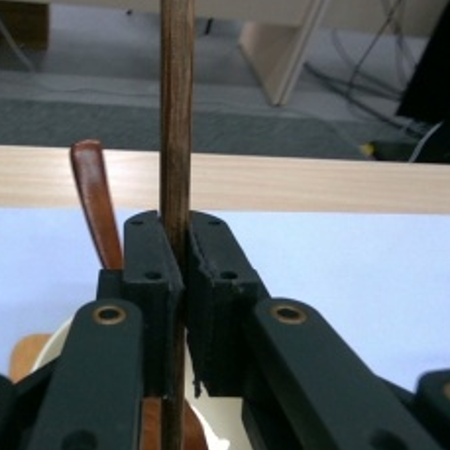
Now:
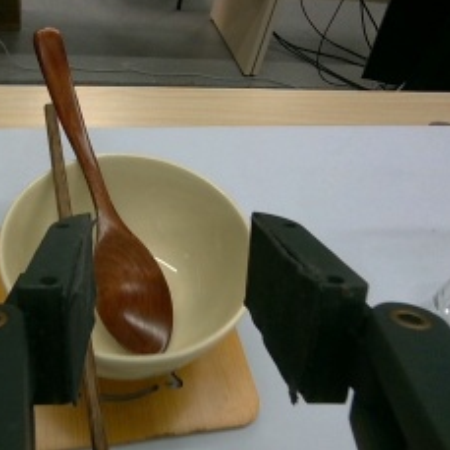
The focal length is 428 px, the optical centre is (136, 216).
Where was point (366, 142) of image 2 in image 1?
[423, 235]
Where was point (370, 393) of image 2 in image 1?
on the gripper
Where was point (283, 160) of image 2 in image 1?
[333, 256]
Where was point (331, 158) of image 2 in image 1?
[385, 255]
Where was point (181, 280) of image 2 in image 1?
[223, 428]
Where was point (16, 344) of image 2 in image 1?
on the gripper
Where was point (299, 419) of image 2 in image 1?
out of view
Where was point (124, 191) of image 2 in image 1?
hidden
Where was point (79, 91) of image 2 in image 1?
[110, 156]
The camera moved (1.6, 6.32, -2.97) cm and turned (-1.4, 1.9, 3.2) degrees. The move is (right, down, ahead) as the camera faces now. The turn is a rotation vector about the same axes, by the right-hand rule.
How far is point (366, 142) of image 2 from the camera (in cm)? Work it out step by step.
In image 1: (423, 235)
Lens distortion: small
Corrected for the turn = (423, 235) rotated by (1.4, -1.9, -3.2) degrees = (403, 209)
Disparity in y = 209 - 142 = 67 px
Pixels from centre = 209 - 216 = -7 px
Depth = (focal length * move down - pixels from centre * move ahead) / disparity = (428 * 6.32 - (-7) * (-2.97)) / 67 = (2704.96 - 20.79) / 67 = 2684.17 / 67 = 40.1 cm
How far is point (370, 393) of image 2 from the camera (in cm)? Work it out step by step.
In image 1: it moves with the camera, so can't triangulate
Depth by eye ~ 6.7 cm
